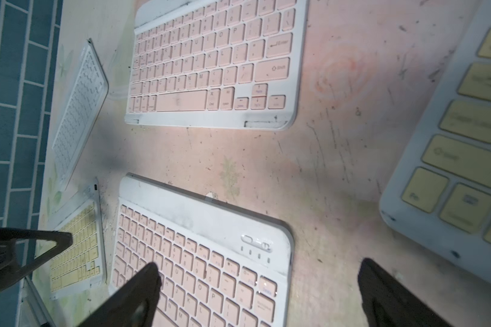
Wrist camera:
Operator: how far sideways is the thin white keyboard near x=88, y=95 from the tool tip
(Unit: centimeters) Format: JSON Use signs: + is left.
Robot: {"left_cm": 30.8}
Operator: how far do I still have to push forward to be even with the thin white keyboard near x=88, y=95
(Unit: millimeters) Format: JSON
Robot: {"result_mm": 310}
